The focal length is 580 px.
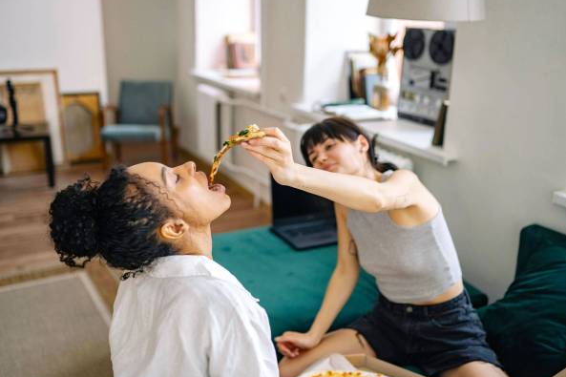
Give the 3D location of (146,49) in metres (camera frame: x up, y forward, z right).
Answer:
(1.46, 6.05, -1.43)

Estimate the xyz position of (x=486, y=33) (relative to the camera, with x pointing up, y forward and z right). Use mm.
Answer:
(616, 2287, 809)

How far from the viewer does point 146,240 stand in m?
1.18

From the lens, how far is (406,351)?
1873mm

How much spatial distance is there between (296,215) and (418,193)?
4.72ft

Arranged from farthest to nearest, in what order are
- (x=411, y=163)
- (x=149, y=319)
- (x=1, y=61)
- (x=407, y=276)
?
(x=1, y=61) > (x=411, y=163) > (x=407, y=276) > (x=149, y=319)

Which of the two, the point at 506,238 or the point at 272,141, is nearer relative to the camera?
the point at 272,141

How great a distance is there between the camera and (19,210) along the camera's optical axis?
434cm

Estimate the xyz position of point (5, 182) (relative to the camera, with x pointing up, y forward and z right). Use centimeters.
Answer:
(5, 498, -239)

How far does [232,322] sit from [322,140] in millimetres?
863

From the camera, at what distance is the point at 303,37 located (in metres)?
3.55

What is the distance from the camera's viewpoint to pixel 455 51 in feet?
8.07

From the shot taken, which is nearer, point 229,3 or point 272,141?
point 272,141

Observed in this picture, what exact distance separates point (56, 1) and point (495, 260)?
446cm

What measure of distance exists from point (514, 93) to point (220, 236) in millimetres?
1516

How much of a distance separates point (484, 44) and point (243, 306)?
1.68m

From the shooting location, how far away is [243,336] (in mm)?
1099

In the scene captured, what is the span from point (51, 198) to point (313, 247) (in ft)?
8.80

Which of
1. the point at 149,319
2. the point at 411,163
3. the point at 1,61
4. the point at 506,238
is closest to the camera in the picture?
the point at 149,319

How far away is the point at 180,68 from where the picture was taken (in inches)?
238

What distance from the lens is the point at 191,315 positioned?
1.10m

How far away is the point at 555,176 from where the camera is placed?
209 cm

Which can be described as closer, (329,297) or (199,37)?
(329,297)
